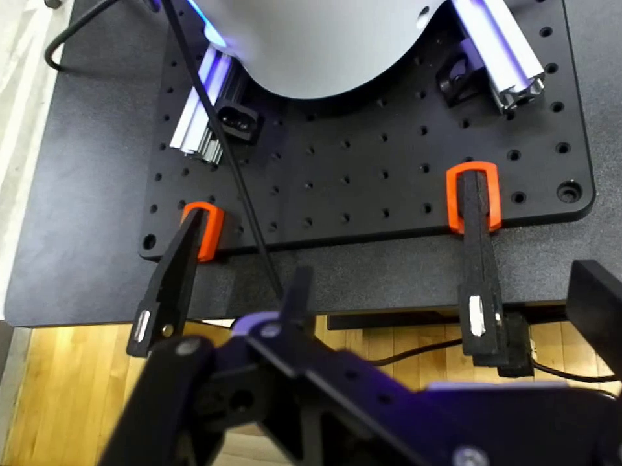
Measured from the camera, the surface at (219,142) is 343 millimeters away.
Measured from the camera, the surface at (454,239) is 272 millimeters away.
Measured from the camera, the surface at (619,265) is 231 millimeters away.
